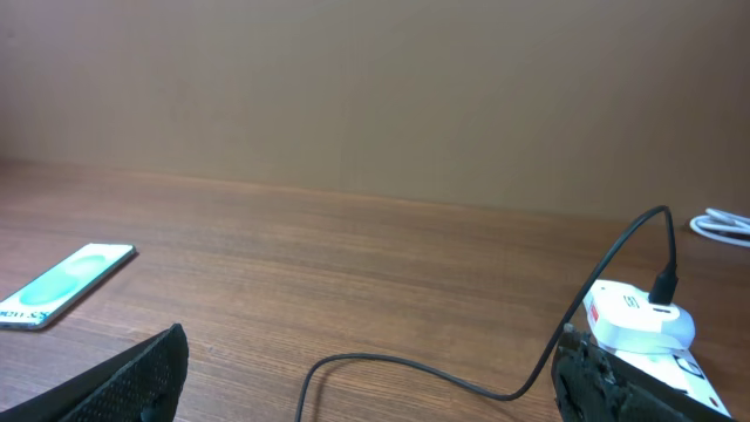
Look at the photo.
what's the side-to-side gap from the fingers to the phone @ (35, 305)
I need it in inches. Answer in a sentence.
Compared with the fingertips, the phone @ (35, 305) sits off to the side by 13.3 in to the left.
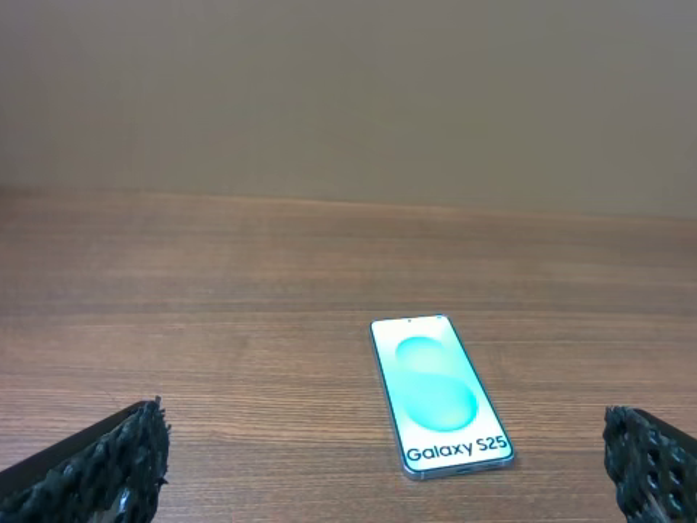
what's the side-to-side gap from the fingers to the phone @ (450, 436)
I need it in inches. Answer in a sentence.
Compared with the fingertips, the phone @ (450, 436) sits off to the side by 1.4 in to the right.
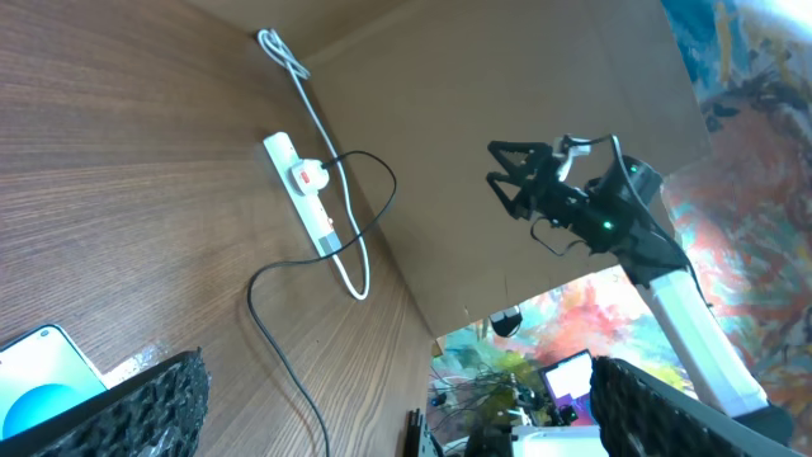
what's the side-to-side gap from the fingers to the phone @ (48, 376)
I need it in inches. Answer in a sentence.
Compared with the fingertips, the phone @ (48, 376) sits off to the side by 7.7 in to the left.
